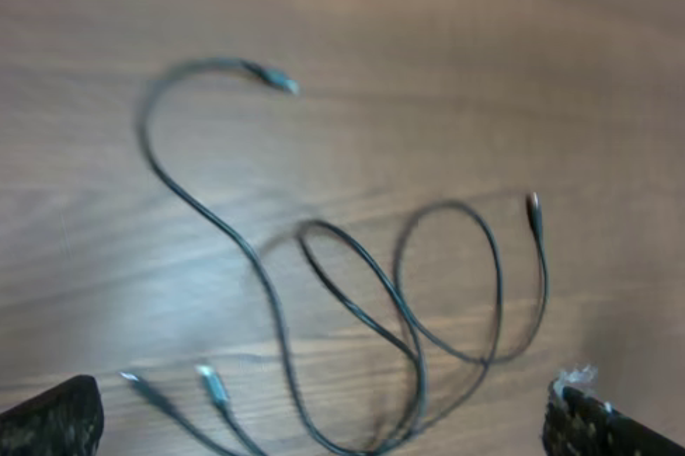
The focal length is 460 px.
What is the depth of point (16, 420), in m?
0.07
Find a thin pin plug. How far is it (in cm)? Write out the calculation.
Position in the image: (214, 387)
Opposite edges: (204, 365), (223, 406)
Apparent size = √((223 − 204)² + (406 − 365)²) = 45 px
True size ≈ 3.2 cm
Distance from the camera = focal length × true size ÷ apparent size = 460 × 3.2 ÷ 45 = 32.7 cm
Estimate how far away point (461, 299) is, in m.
0.43
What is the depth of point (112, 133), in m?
0.33
